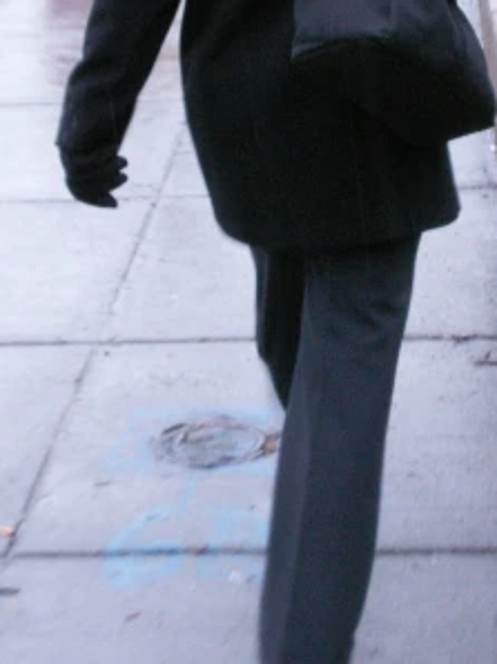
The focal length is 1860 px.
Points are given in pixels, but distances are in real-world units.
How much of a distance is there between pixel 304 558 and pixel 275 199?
1.95 feet

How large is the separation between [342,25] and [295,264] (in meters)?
0.60

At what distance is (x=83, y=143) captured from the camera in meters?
3.01

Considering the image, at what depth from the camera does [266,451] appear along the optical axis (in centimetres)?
417

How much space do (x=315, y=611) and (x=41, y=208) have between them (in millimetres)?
2897

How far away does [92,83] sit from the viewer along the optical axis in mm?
2940

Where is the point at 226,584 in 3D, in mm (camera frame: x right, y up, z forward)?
(-42, -488, 3653)

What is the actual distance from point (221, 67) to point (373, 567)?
1.05m

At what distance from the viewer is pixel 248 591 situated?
3626 mm

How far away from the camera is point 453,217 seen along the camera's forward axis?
308 centimetres

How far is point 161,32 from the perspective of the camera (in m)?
2.96

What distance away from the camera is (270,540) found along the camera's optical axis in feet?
10.4

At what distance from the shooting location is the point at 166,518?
3899mm

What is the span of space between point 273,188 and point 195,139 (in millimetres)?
208

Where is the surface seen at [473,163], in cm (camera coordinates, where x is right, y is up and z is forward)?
(75, 56, 613)

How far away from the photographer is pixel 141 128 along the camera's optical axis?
21.4 feet

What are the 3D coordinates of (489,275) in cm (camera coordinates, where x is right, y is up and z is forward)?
(67, 16, 516)
